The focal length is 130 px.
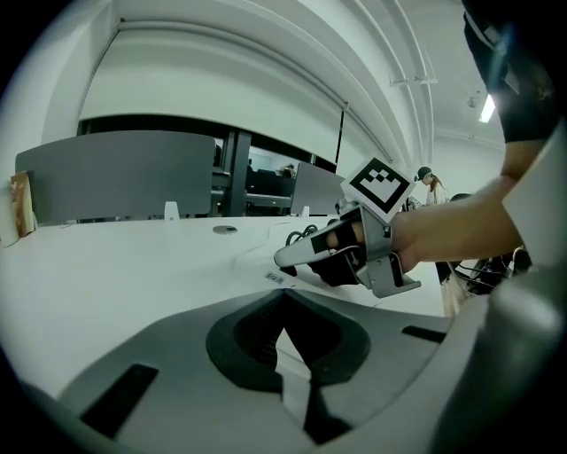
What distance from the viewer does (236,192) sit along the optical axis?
72.2 cm

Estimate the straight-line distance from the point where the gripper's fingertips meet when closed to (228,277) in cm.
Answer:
11.5

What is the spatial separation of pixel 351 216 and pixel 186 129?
850 millimetres

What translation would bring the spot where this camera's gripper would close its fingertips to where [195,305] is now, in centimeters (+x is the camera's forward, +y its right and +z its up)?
(1.4, -10.7, -3.9)

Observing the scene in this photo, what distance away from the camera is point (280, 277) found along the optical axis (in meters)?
0.167

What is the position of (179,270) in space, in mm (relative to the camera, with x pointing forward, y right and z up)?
(169, -156, -69)

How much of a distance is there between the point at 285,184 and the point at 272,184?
10.7 cm

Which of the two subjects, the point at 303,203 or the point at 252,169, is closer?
the point at 303,203

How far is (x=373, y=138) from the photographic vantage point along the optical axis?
1325 millimetres

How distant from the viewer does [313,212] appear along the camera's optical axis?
0.680 meters

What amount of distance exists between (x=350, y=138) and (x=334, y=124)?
0.923 ft

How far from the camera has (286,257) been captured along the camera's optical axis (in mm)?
174

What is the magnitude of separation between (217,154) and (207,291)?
0.764m

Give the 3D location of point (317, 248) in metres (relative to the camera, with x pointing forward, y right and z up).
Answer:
(0.158, 0.043, -0.029)

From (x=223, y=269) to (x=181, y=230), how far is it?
18.9 centimetres

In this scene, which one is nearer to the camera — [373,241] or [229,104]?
[373,241]

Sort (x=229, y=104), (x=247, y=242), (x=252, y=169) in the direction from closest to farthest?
1. (x=247, y=242)
2. (x=229, y=104)
3. (x=252, y=169)

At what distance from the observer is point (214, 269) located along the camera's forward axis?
193 millimetres

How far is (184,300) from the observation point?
0.413ft

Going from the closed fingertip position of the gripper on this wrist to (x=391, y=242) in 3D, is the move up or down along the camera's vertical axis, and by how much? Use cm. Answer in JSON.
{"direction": "up", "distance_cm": 3.4}

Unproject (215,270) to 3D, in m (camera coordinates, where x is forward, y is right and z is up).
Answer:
(0.192, -0.104, -0.071)

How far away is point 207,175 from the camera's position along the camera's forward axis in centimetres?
35.5

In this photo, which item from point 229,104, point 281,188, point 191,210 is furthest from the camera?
point 281,188

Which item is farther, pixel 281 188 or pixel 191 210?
pixel 281 188

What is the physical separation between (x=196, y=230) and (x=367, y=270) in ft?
1.193

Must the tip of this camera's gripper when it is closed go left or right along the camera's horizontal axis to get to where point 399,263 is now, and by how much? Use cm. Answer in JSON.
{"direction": "right", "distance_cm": 13.1}

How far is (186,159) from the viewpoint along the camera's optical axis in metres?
0.305
